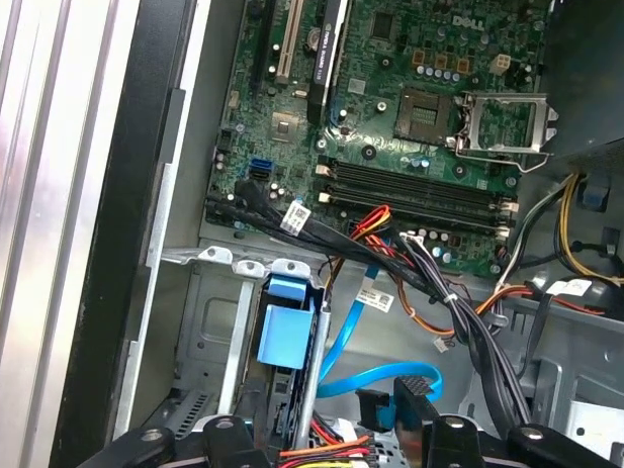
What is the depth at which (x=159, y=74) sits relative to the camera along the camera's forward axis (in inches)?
6.42

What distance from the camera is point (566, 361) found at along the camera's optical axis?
235 millimetres

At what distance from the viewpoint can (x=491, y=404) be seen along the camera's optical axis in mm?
222

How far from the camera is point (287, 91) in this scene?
1.060ft

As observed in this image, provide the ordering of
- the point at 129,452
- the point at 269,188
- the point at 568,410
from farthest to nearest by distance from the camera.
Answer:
the point at 269,188 → the point at 568,410 → the point at 129,452

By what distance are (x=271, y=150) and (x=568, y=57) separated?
23.7 centimetres

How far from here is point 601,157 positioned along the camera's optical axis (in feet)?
0.896

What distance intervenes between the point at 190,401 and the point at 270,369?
0.502 feet

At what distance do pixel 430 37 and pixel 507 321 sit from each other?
232 mm

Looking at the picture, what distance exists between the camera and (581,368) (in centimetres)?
22.3

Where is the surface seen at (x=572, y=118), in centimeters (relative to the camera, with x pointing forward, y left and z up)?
(28.5, -18.5, 8.2)

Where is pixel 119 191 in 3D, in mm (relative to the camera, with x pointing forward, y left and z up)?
(162, 78, 17)

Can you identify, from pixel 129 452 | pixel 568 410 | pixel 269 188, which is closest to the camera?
pixel 129 452

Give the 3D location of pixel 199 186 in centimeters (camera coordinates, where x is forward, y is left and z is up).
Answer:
(30.2, 8.5, 3.6)

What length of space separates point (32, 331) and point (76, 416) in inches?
8.75

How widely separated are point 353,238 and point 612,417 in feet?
0.516

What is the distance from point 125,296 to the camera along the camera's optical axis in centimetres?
16.2

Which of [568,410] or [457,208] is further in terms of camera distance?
[457,208]

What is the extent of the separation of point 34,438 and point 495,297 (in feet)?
1.291

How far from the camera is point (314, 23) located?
322 mm

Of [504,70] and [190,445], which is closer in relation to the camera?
[190,445]

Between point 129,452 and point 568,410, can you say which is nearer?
point 129,452

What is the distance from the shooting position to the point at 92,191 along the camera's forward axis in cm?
33.5
